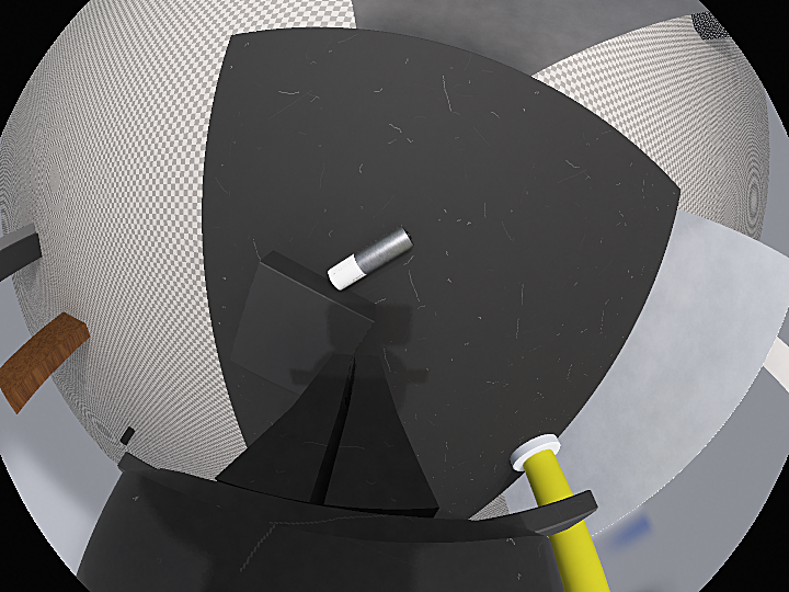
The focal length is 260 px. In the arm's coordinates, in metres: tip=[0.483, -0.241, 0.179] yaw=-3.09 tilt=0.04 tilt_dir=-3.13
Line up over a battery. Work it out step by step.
Battery: pixel (370, 258)
Going straight down, the gripper lands at: (368, 263)
Error right in the image ≈ 0.001 m
Error up in the image ≈ 0.004 m
Image right, in the arm's axes = (cos(yaw), sin(yaw)) = (cos(-3.09), sin(-3.09)) = (-0.999, -0.052)
Image up, in the arm's axes = (-sin(yaw), cos(yaw)) = (0.052, -0.999)
Move = error right * image right + error up * image up = 0.001 * (-0.999, -0.052) + 0.004 * (0.052, -0.999) = (-0.001, -0.004) m
New position = tip + move = (0.483, -0.241) + (-0.001, -0.004) = (0.482, -0.245) m
Length of the move = sqrt((-0.001)^2 + (-0.004)^2) = 0.004 m
Lined up to begin with (within 0.02 m)? 0.004 < 0.02, so yes
